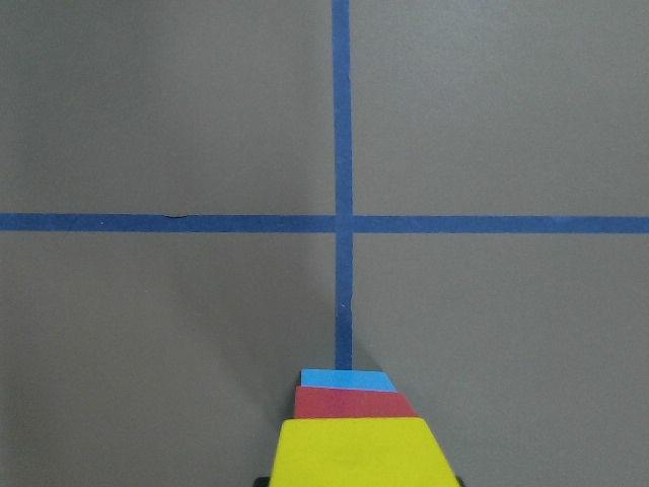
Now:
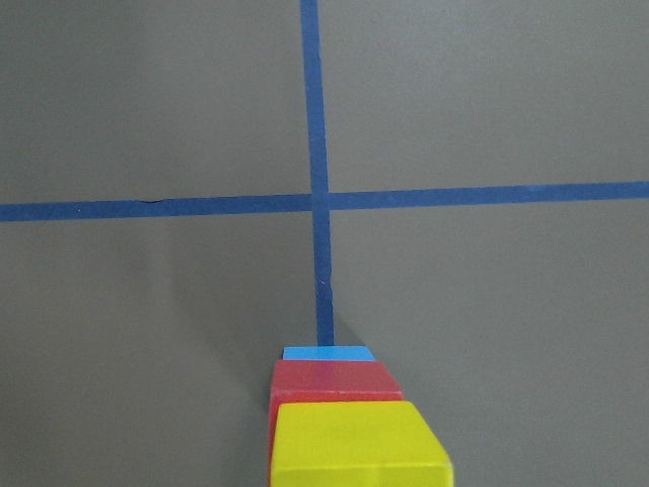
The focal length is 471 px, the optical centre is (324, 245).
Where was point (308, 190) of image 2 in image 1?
[333, 211]
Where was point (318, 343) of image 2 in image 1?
[336, 366]
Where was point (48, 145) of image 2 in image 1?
[73, 156]
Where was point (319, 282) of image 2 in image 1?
[340, 305]
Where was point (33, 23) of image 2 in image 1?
[64, 33]
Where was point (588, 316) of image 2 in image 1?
[609, 350]
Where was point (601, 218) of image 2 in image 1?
[626, 252]
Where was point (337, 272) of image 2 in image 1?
[357, 295]
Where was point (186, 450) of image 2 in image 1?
[198, 469]
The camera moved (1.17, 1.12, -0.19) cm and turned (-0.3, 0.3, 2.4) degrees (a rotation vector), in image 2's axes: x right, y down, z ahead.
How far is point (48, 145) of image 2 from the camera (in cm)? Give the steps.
Same point in image 1: (73, 156)
Lens distortion: small
Corrected for the turn = (73, 156) rotated by (0.3, -0.3, -2.4) degrees = (66, 164)
Disparity in y = 164 - 145 = 19 px
Pixels from centre = 164 - 245 = -81 px
Depth = (focal length * move down - pixels from centre * move ahead) / disparity = (471 * 1.12 - (-81) * (-0.19)) / 19 = (527.52 - 15.39) / 19 = 512.13 / 19 = 27.0 cm
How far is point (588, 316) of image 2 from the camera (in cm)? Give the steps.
Same point in image 1: (609, 350)
Lens distortion: small
Corrected for the turn = (609, 350) rotated by (0.3, -0.3, -2.4) degrees = (609, 335)
Disparity in x = 609 - 588 = 21 px
Pixels from centre = 609 - 324 = 285 px
Depth = (focal length * move right - pixels from centre * move ahead) / disparity = (471 * 1.17 - 285 * (-0.19)) / 21 = (551.07 - (-54.15)) / 21 = 605.22 / 21 = 28.8 cm
